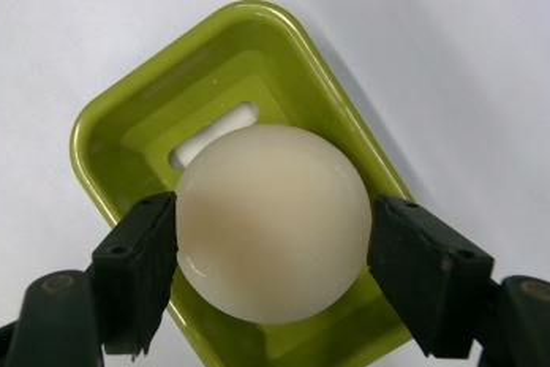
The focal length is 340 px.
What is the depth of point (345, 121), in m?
0.111
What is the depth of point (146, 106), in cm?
12.7
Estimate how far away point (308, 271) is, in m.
0.091
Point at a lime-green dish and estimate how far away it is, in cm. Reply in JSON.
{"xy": [245, 59], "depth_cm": 13.0}
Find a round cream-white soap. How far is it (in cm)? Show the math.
Location: (274, 211)
Opposite edges: (273, 125), (273, 321)
Apparent span = 321 - 125 = 196 px
Real span ≈ 5.3 cm
Depth = focal length × real span / apparent span = 340 × 5.3 / 196 = 9.2 cm
